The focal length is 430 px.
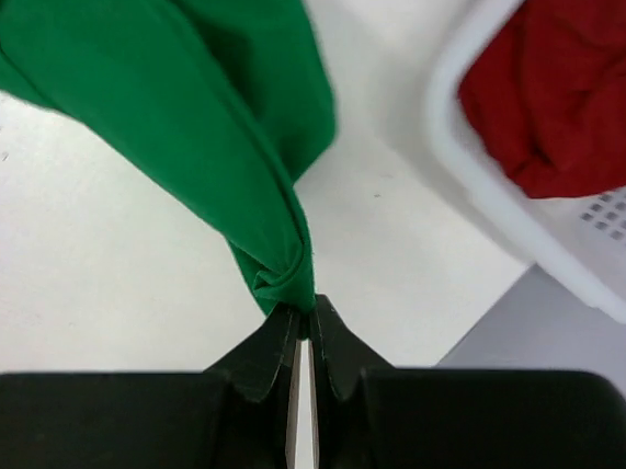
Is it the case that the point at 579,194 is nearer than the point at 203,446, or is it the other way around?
the point at 203,446

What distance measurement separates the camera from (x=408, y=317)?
39.7 centimetres

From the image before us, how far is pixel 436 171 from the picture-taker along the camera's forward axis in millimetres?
337

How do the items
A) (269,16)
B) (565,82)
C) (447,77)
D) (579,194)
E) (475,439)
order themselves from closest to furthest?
(475,439), (447,77), (269,16), (565,82), (579,194)

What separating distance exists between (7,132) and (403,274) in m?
0.306

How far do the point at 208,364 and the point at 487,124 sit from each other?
11.52 inches

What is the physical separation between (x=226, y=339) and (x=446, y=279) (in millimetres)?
200

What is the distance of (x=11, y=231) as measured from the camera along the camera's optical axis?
0.934ft

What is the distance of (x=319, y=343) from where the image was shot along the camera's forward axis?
95mm

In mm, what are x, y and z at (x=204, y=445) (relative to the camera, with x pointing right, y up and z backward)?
(-8, -15, -31)

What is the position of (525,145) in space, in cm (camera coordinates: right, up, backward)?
(15.0, 6.3, -30.6)

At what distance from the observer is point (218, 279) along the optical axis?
33.6 cm

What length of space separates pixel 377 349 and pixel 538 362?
0.157 metres

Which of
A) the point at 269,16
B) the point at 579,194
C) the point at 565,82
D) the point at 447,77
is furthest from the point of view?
the point at 579,194

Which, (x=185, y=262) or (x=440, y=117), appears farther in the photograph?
(x=185, y=262)

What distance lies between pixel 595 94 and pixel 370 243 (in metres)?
0.189

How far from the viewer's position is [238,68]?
251mm

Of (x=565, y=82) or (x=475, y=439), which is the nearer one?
(x=475, y=439)

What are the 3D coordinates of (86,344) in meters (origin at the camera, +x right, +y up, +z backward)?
(-0.180, -0.087, -0.335)

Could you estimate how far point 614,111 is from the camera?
303 mm

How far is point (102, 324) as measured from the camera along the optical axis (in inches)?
13.04

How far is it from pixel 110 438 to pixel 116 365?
1.198 feet

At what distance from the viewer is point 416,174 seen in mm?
334
